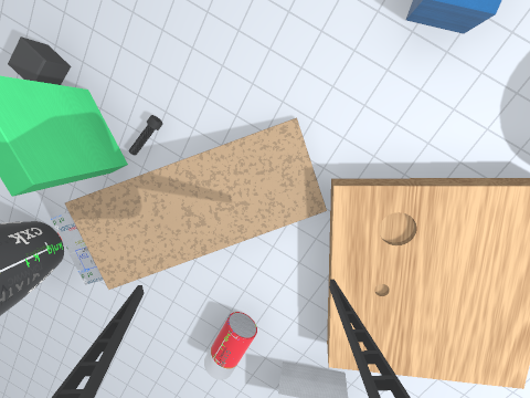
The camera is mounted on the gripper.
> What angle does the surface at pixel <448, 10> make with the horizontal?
90°
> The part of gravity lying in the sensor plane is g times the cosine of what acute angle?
72°
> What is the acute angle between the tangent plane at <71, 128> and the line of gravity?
0°
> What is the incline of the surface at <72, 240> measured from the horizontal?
0°
